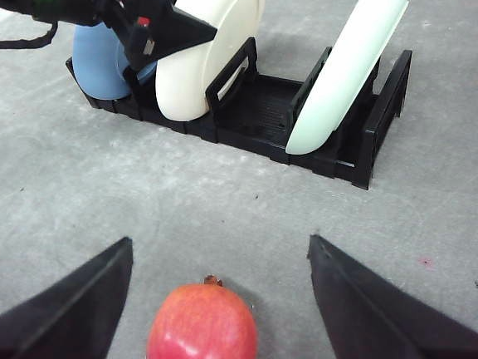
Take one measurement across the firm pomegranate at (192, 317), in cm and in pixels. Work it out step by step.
True span ≈ 6.7 cm
Edge pixels: (155, 317), (252, 317)
Span in pixels = 252 - 155 = 97 px
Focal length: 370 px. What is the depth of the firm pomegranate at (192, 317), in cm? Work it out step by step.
Distance = focal length × true span / span in pixels = 370 × 6.7 / 97 = 25.6 cm
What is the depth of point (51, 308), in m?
0.081
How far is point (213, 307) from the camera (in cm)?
25.1
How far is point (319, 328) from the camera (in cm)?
29.2
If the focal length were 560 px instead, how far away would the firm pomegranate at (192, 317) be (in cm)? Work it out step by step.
Distance = focal length × true span / span in pixels = 560 × 6.7 / 97 = 38.7 cm
